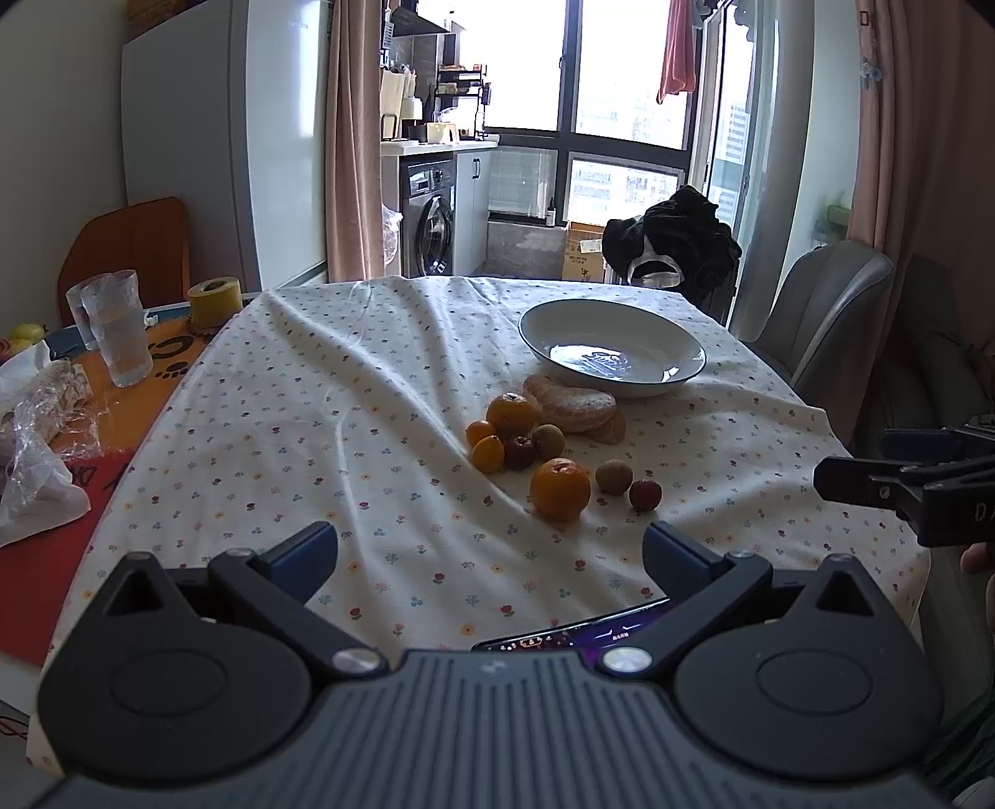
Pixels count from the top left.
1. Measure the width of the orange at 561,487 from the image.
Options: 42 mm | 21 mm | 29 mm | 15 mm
42 mm
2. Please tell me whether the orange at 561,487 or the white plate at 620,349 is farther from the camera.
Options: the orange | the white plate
the white plate
